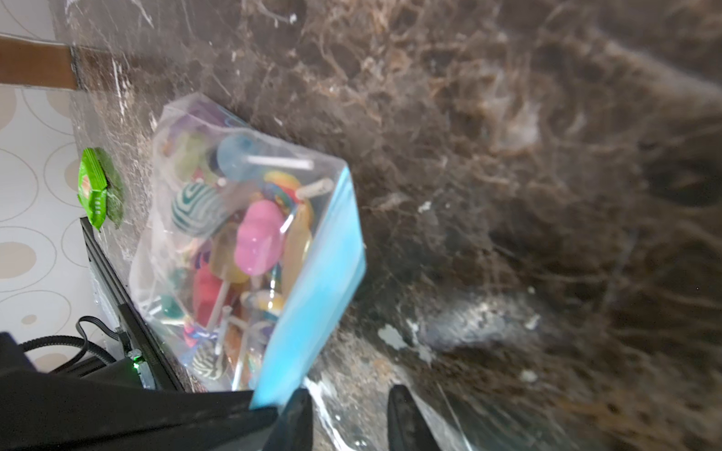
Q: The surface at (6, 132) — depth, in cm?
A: Approx. 38.7 centimeters
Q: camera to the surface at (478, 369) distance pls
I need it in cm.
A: Approx. 8.5 centimeters
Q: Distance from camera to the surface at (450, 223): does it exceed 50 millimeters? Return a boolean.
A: True
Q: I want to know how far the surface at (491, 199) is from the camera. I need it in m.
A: Approx. 0.074 meters
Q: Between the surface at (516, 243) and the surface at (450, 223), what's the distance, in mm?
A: Approx. 16 millimeters
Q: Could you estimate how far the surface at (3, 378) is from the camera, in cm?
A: Approx. 7.6 centimeters
